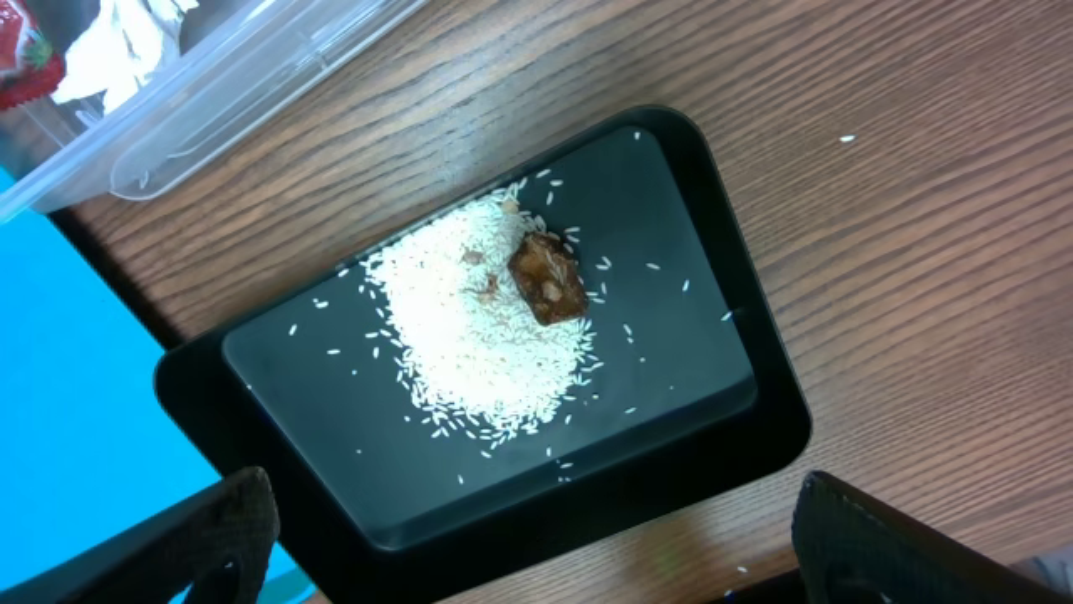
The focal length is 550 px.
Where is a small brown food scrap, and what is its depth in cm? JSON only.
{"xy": [542, 265], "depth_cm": 24.8}
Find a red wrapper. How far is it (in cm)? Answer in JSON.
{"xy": [31, 66], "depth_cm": 21.5}
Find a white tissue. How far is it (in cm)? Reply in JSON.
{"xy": [124, 49], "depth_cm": 21.4}
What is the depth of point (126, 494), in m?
0.320
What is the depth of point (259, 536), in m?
0.090
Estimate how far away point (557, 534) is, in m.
0.296
